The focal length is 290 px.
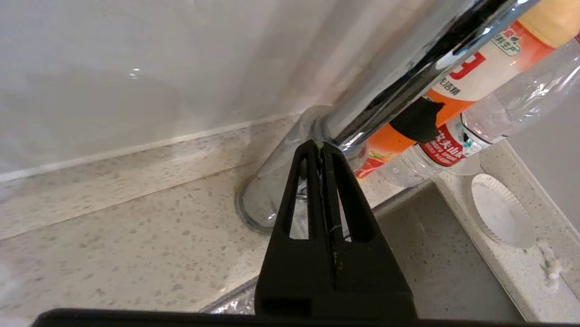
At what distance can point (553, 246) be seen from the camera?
393mm

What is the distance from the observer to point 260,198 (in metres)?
0.22

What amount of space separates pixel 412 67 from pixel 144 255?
20.1 cm

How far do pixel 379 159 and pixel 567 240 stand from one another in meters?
0.34

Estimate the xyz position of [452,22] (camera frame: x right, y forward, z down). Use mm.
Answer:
(57, 101, -49)

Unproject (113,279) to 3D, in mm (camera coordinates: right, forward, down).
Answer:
(-115, 187, 75)

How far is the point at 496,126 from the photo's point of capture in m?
0.24

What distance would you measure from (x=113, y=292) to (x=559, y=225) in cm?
51.3

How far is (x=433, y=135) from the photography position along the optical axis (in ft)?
0.71

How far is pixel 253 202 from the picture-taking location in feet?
0.76

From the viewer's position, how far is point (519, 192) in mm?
405

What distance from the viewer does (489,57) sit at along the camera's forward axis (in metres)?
0.16

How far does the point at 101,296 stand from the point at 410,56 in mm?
219

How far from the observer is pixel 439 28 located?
105 millimetres

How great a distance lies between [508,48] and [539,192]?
0.34 metres

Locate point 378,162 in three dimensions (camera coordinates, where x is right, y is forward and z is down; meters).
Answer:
(0.074, 0.249, -0.001)

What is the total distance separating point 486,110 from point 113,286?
0.30 meters

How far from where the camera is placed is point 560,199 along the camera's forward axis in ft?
1.27
